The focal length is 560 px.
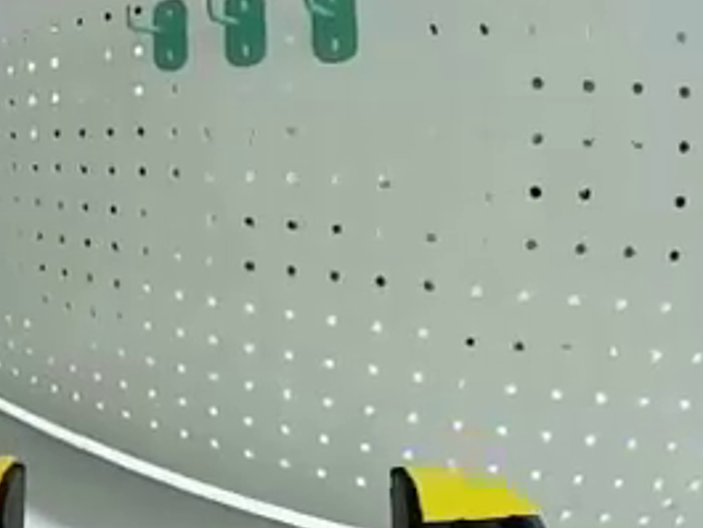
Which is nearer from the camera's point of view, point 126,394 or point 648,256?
point 648,256

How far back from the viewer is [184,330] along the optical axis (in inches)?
13.71

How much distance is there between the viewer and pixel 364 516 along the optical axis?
339mm

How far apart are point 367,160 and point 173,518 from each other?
0.879ft

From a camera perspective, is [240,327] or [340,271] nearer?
[340,271]

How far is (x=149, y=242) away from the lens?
0.341 metres

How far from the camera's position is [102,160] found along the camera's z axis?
0.338 metres

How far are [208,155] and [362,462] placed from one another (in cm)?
20.7

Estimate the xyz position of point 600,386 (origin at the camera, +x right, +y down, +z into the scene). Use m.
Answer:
(0.137, 0.066, 0.277)

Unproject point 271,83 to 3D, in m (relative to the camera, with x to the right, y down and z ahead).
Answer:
(-0.041, -0.098, 0.292)

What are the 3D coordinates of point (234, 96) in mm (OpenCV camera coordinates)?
(-63, -94, 300)

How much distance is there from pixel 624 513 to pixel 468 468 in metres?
0.107

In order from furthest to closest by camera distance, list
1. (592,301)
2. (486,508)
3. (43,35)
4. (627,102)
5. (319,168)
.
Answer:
(43,35) > (319,168) > (592,301) > (627,102) > (486,508)

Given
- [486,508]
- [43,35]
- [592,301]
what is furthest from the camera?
[43,35]

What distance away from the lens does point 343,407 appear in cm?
32.5

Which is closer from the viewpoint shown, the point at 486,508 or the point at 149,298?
the point at 486,508

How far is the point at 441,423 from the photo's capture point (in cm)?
30.8

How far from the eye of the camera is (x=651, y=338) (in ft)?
0.863

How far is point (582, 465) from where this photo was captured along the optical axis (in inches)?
11.36

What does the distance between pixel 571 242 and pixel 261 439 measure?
221 millimetres

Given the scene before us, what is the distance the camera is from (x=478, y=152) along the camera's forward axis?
0.270 meters

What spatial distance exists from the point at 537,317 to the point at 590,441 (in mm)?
82

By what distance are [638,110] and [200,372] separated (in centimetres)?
29.8
